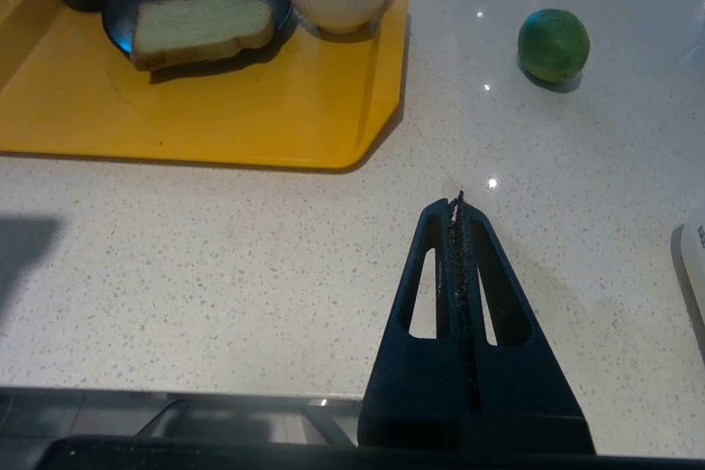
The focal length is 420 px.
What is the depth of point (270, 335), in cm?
30.7
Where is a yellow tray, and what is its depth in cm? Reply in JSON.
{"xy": [294, 111], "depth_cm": 41.4}
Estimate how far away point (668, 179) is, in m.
0.392
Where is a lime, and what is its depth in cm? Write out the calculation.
Position in the image: (553, 44)
Endpoints: (518, 42), (589, 50)
Apparent size = sqrt((589 - 518)**2 + (50 - 42)**2) = 71 px
Physical size ~ 7.0 cm
Depth = focal length * physical size / apparent size = 420 * 7.0 / 71 = 41.4 cm
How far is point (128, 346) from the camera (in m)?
0.299
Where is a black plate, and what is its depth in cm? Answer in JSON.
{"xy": [123, 20], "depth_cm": 44.6}
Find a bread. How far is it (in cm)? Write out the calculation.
Position in the image: (187, 30)
Endpoints: (133, 35), (271, 35)
Apparent size = 271 - 133 = 138 px
Physical size ~ 13.4 cm
Depth = focal length * physical size / apparent size = 420 * 13.4 / 138 = 40.8 cm
